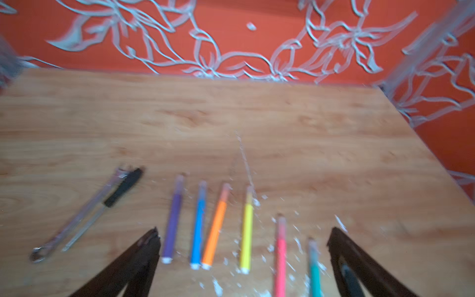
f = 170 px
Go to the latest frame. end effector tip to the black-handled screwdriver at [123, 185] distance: 29.6cm
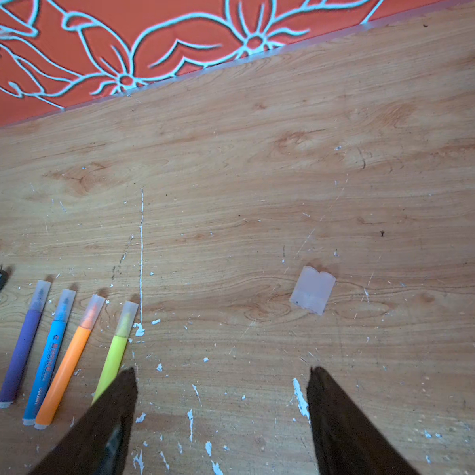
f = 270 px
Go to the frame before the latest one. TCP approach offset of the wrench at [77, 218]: 13.3cm
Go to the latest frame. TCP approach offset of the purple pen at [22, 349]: 16.5cm
